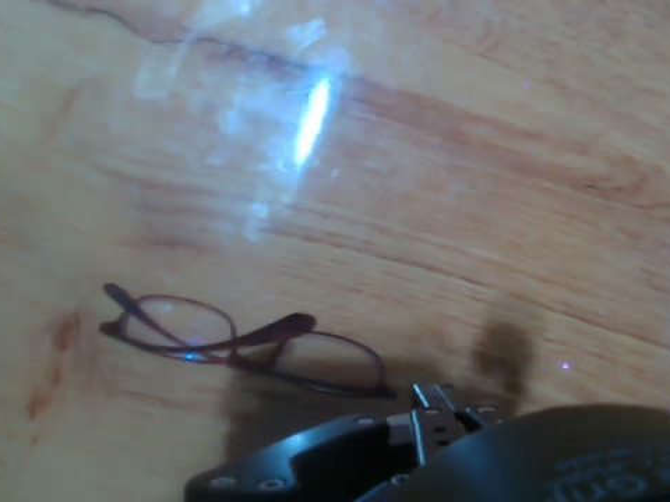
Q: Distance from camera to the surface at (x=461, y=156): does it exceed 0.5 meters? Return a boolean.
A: False
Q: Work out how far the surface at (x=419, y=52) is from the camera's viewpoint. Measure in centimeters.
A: Maybe 29.4 centimeters.
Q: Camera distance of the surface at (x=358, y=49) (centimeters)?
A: 29.1 centimeters or so.
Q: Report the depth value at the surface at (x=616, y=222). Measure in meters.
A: The surface at (x=616, y=222) sits about 0.304 meters away.
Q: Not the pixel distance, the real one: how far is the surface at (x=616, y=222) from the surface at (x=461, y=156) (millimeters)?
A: Roughly 81 millimeters in a straight line.
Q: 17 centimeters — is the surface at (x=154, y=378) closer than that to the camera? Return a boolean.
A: False
